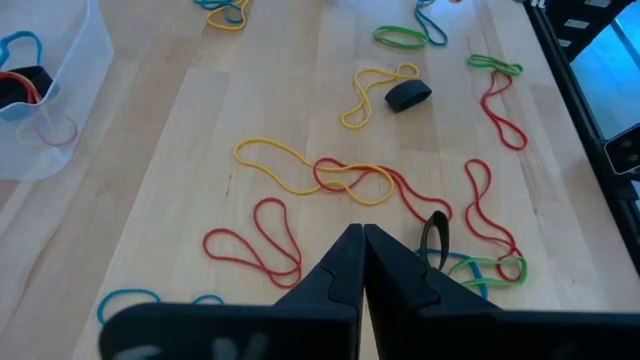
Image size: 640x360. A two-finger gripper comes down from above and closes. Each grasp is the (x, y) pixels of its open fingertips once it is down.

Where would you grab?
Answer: [[378, 91], [430, 107]]

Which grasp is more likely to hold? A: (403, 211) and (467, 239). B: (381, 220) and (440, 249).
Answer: A

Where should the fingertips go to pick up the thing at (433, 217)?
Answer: [[405, 218], [464, 244]]

